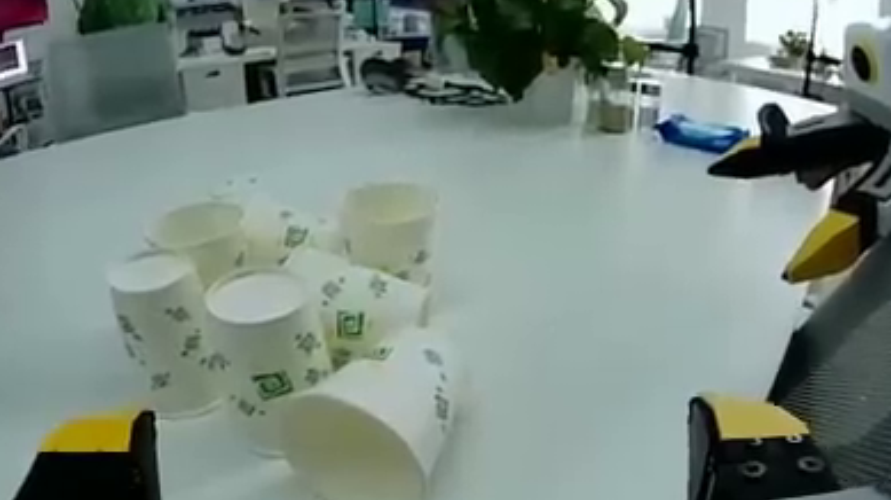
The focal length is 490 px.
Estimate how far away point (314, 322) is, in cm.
22.3
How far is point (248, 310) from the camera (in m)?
0.203
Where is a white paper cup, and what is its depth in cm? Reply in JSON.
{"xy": [385, 214], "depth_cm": 32.7}
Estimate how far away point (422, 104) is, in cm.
110.6
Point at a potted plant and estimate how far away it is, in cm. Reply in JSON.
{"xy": [537, 35], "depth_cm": 80.4}
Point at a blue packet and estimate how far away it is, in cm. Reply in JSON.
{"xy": [679, 129], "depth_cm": 75.7}
